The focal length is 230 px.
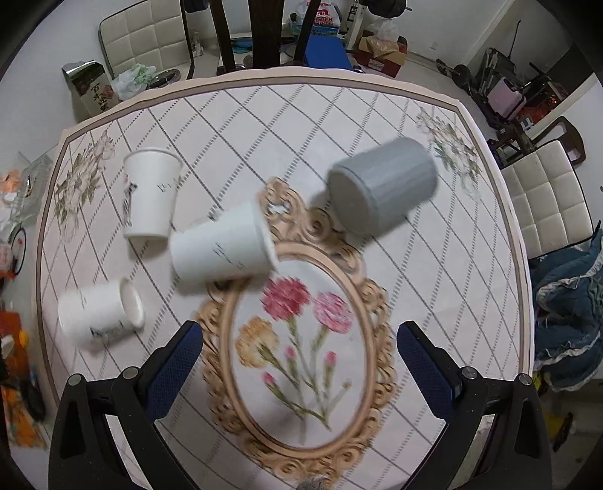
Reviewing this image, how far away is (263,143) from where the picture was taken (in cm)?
27.4

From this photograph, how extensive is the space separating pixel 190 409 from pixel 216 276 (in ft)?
0.539

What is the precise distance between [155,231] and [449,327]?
1.208 feet

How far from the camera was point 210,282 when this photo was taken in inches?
9.20

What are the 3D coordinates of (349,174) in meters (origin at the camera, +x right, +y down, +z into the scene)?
(0.045, -0.073, 0.197)

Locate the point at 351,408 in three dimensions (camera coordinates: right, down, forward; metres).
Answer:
(0.059, 0.176, 0.220)

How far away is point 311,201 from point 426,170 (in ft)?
0.440

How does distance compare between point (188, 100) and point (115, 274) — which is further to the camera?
point (188, 100)

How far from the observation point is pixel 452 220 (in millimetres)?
288

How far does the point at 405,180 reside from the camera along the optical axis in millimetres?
198

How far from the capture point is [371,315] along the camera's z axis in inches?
9.64

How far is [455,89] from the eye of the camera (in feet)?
5.157

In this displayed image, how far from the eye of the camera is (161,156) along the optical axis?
0.192 m

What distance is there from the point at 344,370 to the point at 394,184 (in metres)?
0.199

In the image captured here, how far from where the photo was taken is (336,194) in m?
0.234

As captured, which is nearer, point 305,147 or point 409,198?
point 409,198

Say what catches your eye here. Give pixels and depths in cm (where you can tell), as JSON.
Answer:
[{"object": "white cup", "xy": [222, 248], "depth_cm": 18.1}, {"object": "tablecloth", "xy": [377, 124], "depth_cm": 30.6}, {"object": "blue garment", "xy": [568, 313]}, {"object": "grey cup", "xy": [381, 188], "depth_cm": 19.2}]

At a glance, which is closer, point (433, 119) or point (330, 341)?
point (330, 341)
